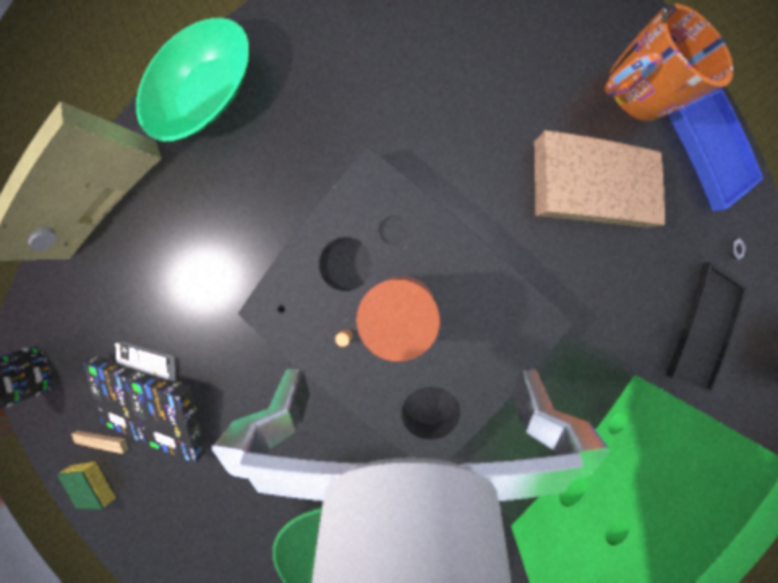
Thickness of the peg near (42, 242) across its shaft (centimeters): 3 cm
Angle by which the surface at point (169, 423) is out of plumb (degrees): 78°
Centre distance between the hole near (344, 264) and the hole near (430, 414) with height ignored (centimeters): 13 cm
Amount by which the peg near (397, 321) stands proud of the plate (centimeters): 6 cm
